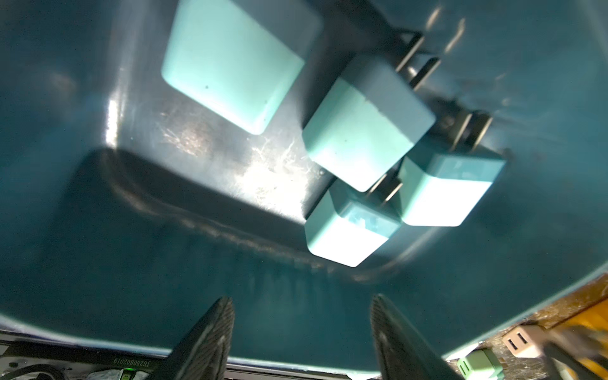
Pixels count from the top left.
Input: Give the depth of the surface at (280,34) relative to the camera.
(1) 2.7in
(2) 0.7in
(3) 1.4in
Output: (1) 2.7in
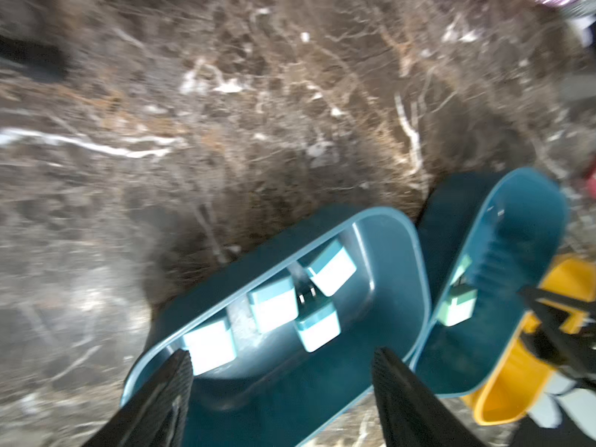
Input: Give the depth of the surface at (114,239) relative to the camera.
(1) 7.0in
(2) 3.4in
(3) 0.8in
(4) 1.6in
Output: (1) 7.0in
